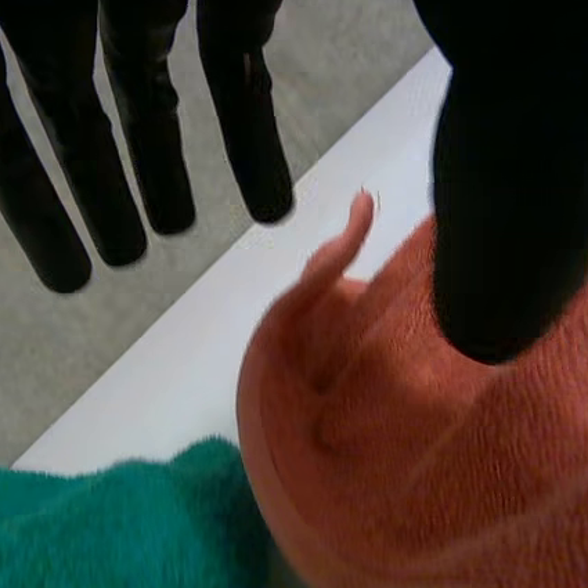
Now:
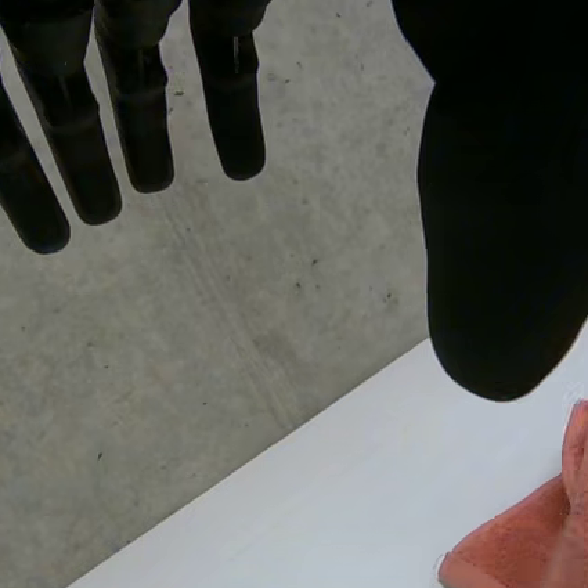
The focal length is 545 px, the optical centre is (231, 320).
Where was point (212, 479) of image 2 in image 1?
[244, 224]
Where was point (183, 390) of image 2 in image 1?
[192, 134]
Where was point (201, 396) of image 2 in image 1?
[213, 137]
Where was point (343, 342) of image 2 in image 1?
[360, 47]
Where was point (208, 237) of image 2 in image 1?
out of view
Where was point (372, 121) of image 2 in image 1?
out of view
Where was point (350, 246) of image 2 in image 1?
out of view
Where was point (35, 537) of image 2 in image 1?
[78, 313]
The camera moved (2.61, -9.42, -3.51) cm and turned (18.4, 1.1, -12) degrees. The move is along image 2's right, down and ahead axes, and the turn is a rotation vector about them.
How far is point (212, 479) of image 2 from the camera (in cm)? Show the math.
Match in image 1: (244, 224)
Lens distortion: small
Without the rotation = (244, 224) rotated by (-18.4, -1.1, 12) degrees = (235, 403)
Disparity in y = 403 − 479 = -76 px
Pixels from centre = 403 − 320 = 83 px
Depth = (focal length × move down − pixels from centre × move ahead) ÷ disparity = (545 × (-9.42) − 83 × (-3.51)) ÷ (-76) = (-5133.9 − (-291.33)) ÷ (-76) = -4842.57 ÷ (-76) = 63.7 cm
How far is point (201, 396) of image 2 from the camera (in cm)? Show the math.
Match in image 1: (213, 137)
Lens distortion: small
Without the rotation = (213, 137) rotated by (-18.4, -1.1, 12) degrees = (222, 316)
Disparity in y = 316 − 396 = -80 px
Pixels from centre = 316 − 320 = -4 px
Depth = (focal length × move down − pixels from centre × move ahead) ÷ disparity = (545 × (-9.42) − (-4) × (-3.51)) ÷ (-80) = (-5133.9 − 14.04) ÷ (-80) = -5147.94 ÷ (-80) = 64.3 cm
